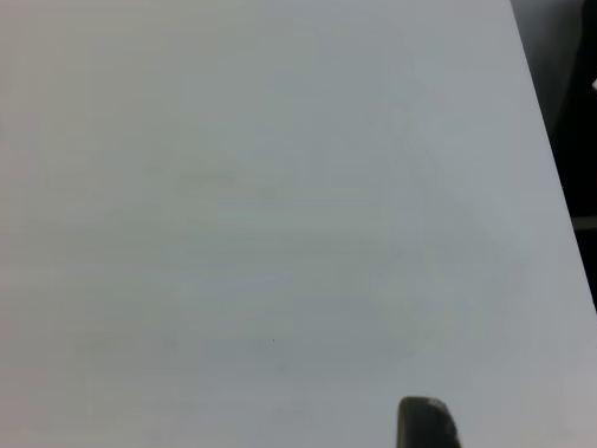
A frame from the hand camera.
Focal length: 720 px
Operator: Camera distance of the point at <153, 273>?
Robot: 51.6 centimeters
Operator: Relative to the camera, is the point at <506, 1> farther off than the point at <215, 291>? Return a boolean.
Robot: True
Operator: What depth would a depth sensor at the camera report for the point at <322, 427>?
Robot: 46.4 centimeters
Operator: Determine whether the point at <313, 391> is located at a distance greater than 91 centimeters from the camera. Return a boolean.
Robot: False
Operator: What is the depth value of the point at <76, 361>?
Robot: 47.6 centimeters
